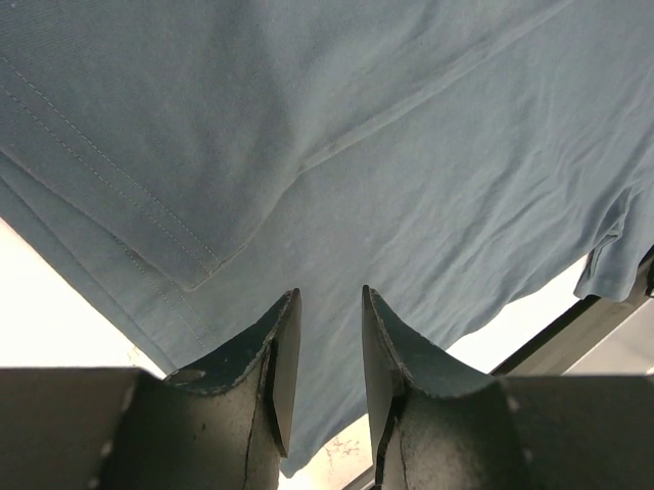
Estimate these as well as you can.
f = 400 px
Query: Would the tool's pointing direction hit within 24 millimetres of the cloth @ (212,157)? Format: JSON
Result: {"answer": false}
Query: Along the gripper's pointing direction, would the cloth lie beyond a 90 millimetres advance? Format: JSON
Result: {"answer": false}
